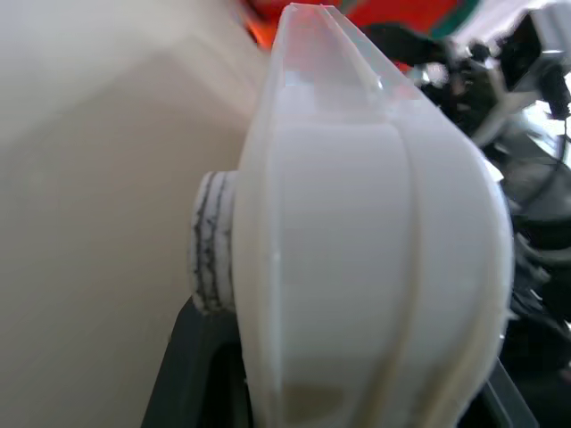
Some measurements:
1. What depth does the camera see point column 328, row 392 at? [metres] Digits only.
0.060
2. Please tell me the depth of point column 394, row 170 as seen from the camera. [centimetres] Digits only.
6.1
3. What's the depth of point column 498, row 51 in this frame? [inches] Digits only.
10.2
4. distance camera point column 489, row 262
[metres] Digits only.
0.058
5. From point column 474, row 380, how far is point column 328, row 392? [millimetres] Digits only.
25
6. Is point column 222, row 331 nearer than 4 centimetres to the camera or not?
no
